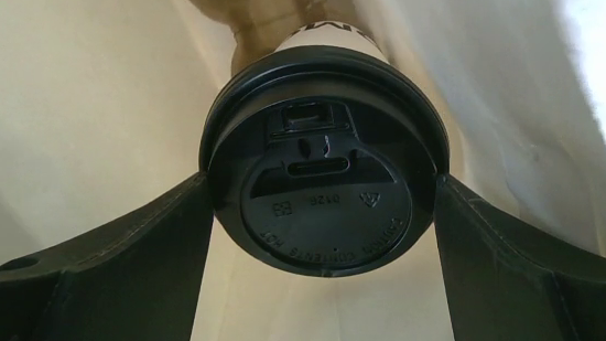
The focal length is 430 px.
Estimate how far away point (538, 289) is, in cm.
6.8
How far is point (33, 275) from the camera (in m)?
0.062
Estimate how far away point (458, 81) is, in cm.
28.9
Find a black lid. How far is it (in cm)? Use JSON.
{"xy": [325, 149], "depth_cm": 13.2}
